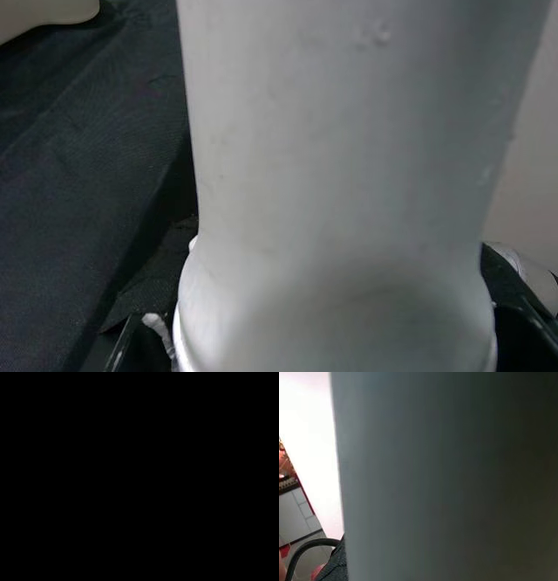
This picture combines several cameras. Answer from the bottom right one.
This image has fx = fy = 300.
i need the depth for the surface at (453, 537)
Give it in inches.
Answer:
Estimated at 1.8 inches.
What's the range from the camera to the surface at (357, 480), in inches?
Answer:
Roughly 2.0 inches.
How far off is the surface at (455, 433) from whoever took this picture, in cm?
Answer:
It's roughly 4.1 centimetres from the lens.
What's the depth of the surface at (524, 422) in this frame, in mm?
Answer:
Roughly 40 millimetres.
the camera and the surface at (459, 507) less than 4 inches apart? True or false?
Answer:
True
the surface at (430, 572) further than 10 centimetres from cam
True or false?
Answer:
False
